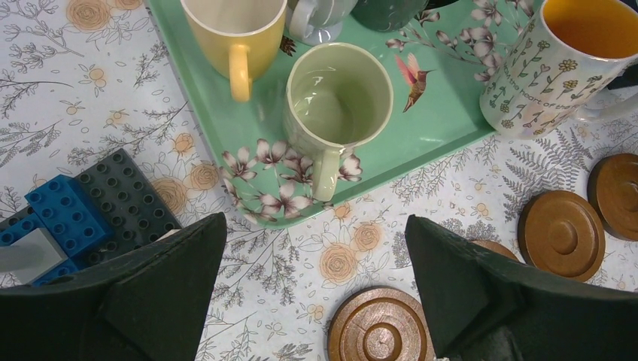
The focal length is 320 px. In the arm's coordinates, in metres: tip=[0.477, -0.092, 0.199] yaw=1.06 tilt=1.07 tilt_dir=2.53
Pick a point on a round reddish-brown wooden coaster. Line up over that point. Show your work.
Round reddish-brown wooden coaster: at (612, 184)
Where the gripper would land: (286, 236)
Offset right in the image ~ 0.400 m
Offset up in the image ~ 0.065 m
Image right, in the arm's axes = (cos(yaw), sin(yaw)) = (cos(1.06), sin(1.06)) = (0.489, 0.872)
Image up, in the arm's axes = (-sin(yaw), cos(yaw)) = (-0.872, 0.489)
Move = offset right * image right + offset up * image up = 0.400 * (0.489, 0.872) + 0.065 * (-0.872, 0.489) = (0.139, 0.381) m
Target = tip + move = (0.477, -0.092) + (0.139, 0.381) = (0.616, 0.289) m
Length of the move = sqrt(0.139**2 + 0.381**2) = 0.406 m
Lined up already (within 0.02 m)? 0.406 >= 0.02, so no
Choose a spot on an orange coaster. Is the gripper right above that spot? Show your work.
Orange coaster: at (561, 233)
Where the gripper would land: (286, 236)
Offset right in the image ~ 0.324 m
Offset up in the image ~ 0.005 m
Image right, in the arm's axes = (cos(yaw), sin(yaw)) = (cos(1.06), sin(1.06)) = (0.489, 0.872)
Image up, in the arm's axes = (-sin(yaw), cos(yaw)) = (-0.872, 0.489)
Move = offset right * image right + offset up * image up = 0.324 * (0.489, 0.872) + 0.005 * (-0.872, 0.489) = (0.154, 0.285) m
Target = tip + move = (0.477, -0.092) + (0.154, 0.285) = (0.631, 0.193) m
Length of the move = sqrt(0.154**2 + 0.285**2) = 0.324 m
Lined up (within 0.02 m)? 0.324 >= 0.02, so no
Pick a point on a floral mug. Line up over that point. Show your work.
Floral mug: at (533, 89)
Where the gripper would land: (286, 236)
Offset right in the image ~ 0.222 m
Offset up in the image ~ 0.135 m
Image right, in the arm's axes = (cos(yaw), sin(yaw)) = (cos(1.06), sin(1.06)) = (0.489, 0.872)
Image up, in the arm's axes = (-sin(yaw), cos(yaw)) = (-0.872, 0.489)
Move = offset right * image right + offset up * image up = 0.222 * (0.489, 0.872) + 0.135 * (-0.872, 0.489) = (-0.009, 0.260) m
Target = tip + move = (0.477, -0.092) + (-0.009, 0.260) = (0.468, 0.168) m
Length of the move = sqrt((-0.009)**2 + 0.260**2) = 0.260 m
Lined up already (within 0.02 m)? 0.260 >= 0.02, so no
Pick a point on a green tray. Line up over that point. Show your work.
Green tray: at (459, 37)
Where the gripper would land: (286, 236)
Offset right in the image ~ 0.204 m
Offset up in the image ~ 0.240 m
Image right, in the arm's axes = (cos(yaw), sin(yaw)) = (cos(1.06), sin(1.06)) = (0.489, 0.872)
Image up, in the arm's axes = (-sin(yaw), cos(yaw)) = (-0.872, 0.489)
Move = offset right * image right + offset up * image up = 0.204 * (0.489, 0.872) + 0.240 * (-0.872, 0.489) = (-0.110, 0.295) m
Target = tip + move = (0.477, -0.092) + (-0.110, 0.295) = (0.367, 0.203) m
Length of the move = sqrt((-0.110)**2 + 0.295**2) = 0.315 m
Lined up already (within 0.02 m)? 0.315 >= 0.02, so no
